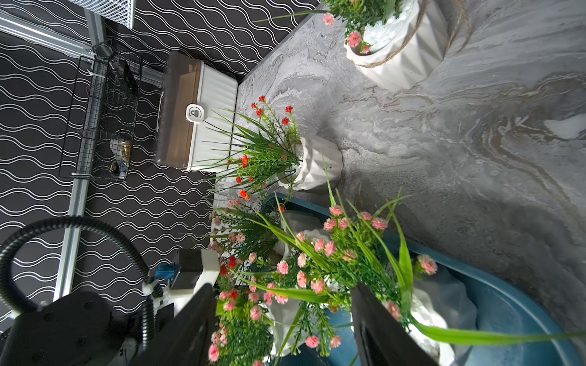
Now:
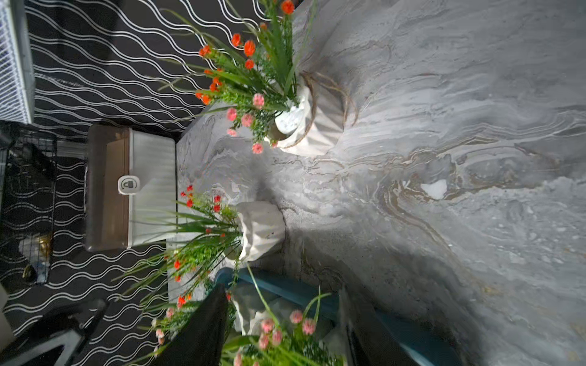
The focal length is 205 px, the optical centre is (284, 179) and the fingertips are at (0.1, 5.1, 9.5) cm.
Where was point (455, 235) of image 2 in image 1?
[582, 183]
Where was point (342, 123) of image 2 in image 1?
[445, 49]
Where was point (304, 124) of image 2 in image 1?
[404, 33]
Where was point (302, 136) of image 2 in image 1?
[397, 49]
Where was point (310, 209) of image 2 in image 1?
[377, 150]
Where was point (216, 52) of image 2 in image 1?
out of view
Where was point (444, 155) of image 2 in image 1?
out of view
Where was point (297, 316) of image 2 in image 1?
[366, 215]
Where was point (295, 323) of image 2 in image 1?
[364, 219]
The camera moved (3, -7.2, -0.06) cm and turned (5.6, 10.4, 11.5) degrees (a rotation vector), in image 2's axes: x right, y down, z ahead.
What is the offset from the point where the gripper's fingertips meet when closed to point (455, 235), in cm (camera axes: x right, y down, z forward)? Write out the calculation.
In image 1: (582, 183)
Lens distortion: small
Corrected for the turn = (582, 183) rotated by (-5.6, -10.4, -11.5) degrees = (486, 156)
Parallax in y = 156 - 235 = -79 px
Pixels from centre = 156 - 179 = -23 px
Depth = (focal length * move down - pixels from centre * move ahead) / parallax = (205 * (-7.2) - (-23) * (-0.06)) / (-79) = (-1476 - 1.38) / (-79) = -1477.38 / (-79) = 18.7 cm
Right of the camera ≈ 15.6 cm
Down from the camera ≈ 4.7 cm
From the fingertips = (right, down, depth) - fingertips = (15.6, 4.7, 18.7) - (0.1, 5.1, 9.5) = (15.5, -0.4, 9.2) cm
Between the fingers? no
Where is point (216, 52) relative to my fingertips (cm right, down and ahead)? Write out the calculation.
In image 1: out of view, so can't triangulate
Estimated depth ≈ 19.4 cm
Right of the camera ≈ -6.4 cm
Down from the camera ≈ -11.2 cm
From the fingertips = (right, down, depth) - fingertips = (-6.4, -11.2, 19.4) - (0.1, 5.1, 9.5) = (-6.5, -16.3, 9.9) cm
Between the fingers? no
